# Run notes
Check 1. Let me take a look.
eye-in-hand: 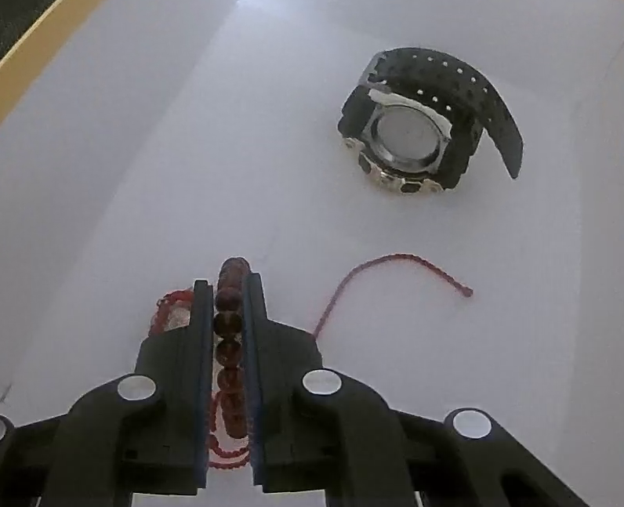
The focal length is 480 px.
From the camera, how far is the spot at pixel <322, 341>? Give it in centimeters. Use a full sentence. The estimated depth of the spot at pixel <322, 341> from the camera is 19.7 cm.
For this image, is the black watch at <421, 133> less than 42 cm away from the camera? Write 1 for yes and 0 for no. 1
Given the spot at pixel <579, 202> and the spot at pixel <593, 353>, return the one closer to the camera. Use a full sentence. Looking at the spot at pixel <579, 202> and the spot at pixel <593, 353>, what sits nearer the lens is the spot at pixel <593, 353>.
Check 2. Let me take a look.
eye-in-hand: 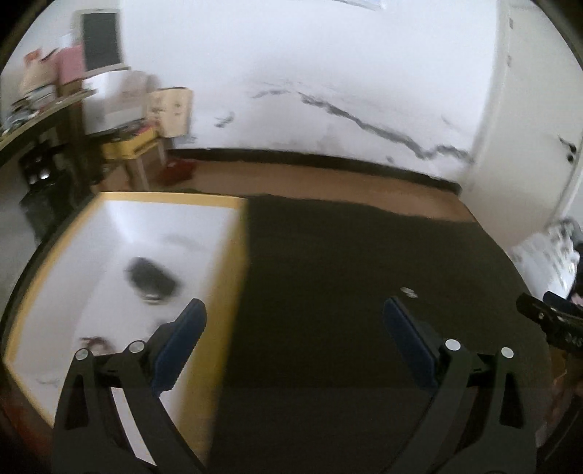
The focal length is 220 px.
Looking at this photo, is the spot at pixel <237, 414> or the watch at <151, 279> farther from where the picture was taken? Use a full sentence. In this photo, of the spot at pixel <237, 414> and the watch at <151, 279>, the more distant one is the watch at <151, 279>.
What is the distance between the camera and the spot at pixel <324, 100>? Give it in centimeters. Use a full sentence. Relative to the camera, the spot at pixel <324, 100> sits at a depth of 125.2 cm.
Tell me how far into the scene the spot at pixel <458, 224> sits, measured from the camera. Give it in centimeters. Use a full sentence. The estimated depth of the spot at pixel <458, 224> from the camera is 47.0 cm.
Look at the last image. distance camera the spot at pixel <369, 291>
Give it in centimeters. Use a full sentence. The estimated depth of the spot at pixel <369, 291> from the camera is 30.9 cm.
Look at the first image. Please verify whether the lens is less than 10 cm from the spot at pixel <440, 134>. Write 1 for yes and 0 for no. 0
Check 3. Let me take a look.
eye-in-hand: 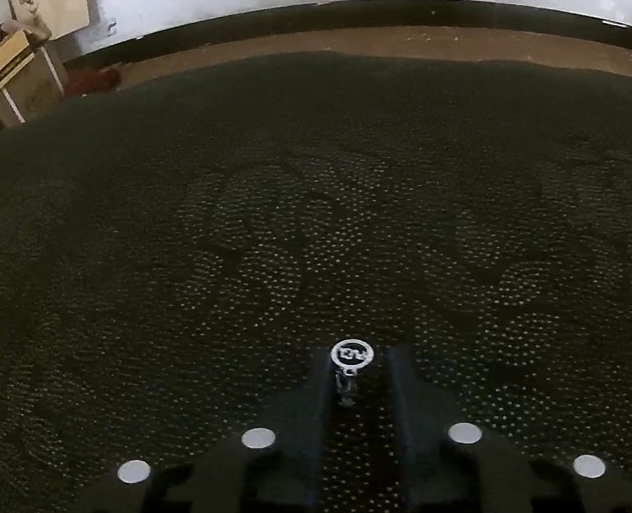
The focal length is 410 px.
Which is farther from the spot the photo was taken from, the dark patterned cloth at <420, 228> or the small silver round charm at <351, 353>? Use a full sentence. From the camera's viewpoint, the farther of the dark patterned cloth at <420, 228> and the small silver round charm at <351, 353> is the dark patterned cloth.
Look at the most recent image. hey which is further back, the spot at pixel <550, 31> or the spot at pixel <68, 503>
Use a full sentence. Between the spot at pixel <550, 31> and the spot at pixel <68, 503>, the more distant from the lens is the spot at pixel <550, 31>.
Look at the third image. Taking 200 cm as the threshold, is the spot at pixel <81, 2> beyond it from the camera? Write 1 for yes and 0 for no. 0
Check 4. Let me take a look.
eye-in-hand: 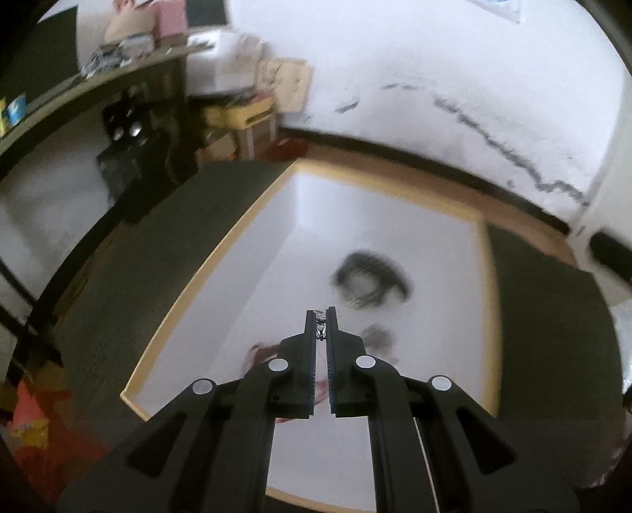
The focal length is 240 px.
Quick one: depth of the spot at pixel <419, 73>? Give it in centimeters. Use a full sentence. The spot at pixel <419, 73> is at a depth of 100.2 cm.
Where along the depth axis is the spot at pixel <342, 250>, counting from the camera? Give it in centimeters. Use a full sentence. The distance from the camera to the spot at pixel <342, 250> is 33.9 cm.
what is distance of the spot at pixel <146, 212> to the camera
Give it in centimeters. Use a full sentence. The spot at pixel <146, 212> is at a depth of 86.9 cm.
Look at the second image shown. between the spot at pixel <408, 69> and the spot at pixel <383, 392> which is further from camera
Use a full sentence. Comparing the spot at pixel <408, 69> with the spot at pixel <383, 392>, the object at greater depth is the spot at pixel <408, 69>.
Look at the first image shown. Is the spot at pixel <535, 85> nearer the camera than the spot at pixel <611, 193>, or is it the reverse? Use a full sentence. Weighing the spot at pixel <535, 85> against the spot at pixel <611, 193> for camera distance, the nearer is the spot at pixel <611, 193>.
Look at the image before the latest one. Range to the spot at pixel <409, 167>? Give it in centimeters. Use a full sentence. The camera sees the spot at pixel <409, 167> at a depth of 17.6 cm.
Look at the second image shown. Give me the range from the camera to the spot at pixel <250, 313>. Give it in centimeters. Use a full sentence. The spot at pixel <250, 313> lies at roughly 26.9 cm from the camera.
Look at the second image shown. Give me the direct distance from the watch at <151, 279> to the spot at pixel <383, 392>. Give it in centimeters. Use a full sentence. Going straight from the watch at <151, 279> to the spot at pixel <383, 392> covers 30.0 cm.
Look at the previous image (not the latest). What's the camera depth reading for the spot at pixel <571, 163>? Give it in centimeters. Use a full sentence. The spot at pixel <571, 163> appears at a camera distance of 16.6 cm.
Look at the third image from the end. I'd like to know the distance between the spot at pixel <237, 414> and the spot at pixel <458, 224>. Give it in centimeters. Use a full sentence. From the spot at pixel <237, 414> to the spot at pixel <458, 224> it is 61.8 cm.
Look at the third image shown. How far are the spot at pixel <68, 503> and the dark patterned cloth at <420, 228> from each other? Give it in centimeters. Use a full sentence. The spot at pixel <68, 503> and the dark patterned cloth at <420, 228> are 17.5 cm apart.
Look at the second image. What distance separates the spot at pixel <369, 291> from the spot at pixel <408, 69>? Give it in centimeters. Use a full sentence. The Euclidean distance from the spot at pixel <369, 291> to the spot at pixel <408, 69> measures 154.3 cm.
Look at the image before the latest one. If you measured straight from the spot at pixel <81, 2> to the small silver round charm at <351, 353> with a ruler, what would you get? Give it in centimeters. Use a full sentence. A straight line from the spot at pixel <81, 2> to the small silver round charm at <351, 353> would be 156.9 cm long.
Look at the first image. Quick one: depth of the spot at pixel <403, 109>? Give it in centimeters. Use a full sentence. The distance from the camera to the spot at pixel <403, 109> is 19.9 cm.
